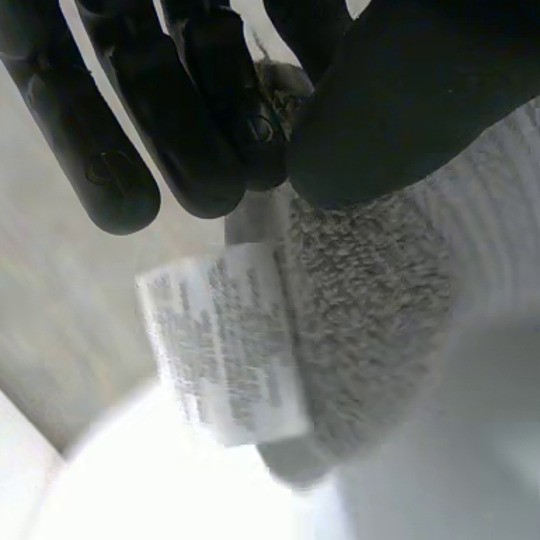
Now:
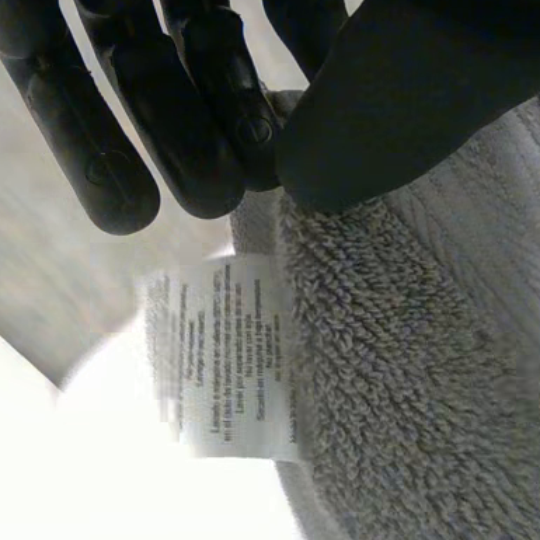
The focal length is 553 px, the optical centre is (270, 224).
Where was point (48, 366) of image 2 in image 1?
[56, 432]
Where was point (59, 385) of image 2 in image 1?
[66, 454]
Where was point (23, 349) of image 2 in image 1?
[30, 412]
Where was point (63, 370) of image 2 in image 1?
[72, 437]
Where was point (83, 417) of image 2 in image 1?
[76, 494]
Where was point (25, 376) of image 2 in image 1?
[26, 442]
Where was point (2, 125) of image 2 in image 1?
[19, 163]
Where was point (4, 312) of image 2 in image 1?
[13, 368]
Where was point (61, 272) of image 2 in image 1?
[74, 326]
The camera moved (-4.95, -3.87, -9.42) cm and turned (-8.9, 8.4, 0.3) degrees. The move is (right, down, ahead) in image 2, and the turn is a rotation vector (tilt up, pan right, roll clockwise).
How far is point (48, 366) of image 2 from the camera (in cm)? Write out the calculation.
In image 1: (56, 432)
Lens distortion: small
Without the rotation = (56, 432) rotated by (8.9, -8.4, -0.3) degrees = (-30, 351)
Parallax in x = -30 - 48 = -78 px
Pixels from centre = -30 - 270 = -300 px
Depth = (focal length × move right - pixels from centre × move ahead) / parallax = (553 × (-4.95) - (-300) × (-9.42)) / (-78) = (-2737.35 - 2826) / (-78) = -5563.35 / (-78) = 71.3 cm
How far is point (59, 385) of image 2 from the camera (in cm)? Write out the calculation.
In image 1: (66, 454)
Lens distortion: small
Without the rotation = (66, 454) rotated by (8.9, -8.4, -0.3) degrees = (-17, 371)
Parallax in x = -17 - 59 = -76 px
Pixels from centre = -17 - 270 = -287 px
Depth = (focal length × move right - pixels from centre × move ahead) / parallax = (553 × (-4.95) - (-287) × (-9.42)) / (-76) = (-2737.35 - 2703.54) / (-76) = -5440.89 / (-76) = 71.6 cm
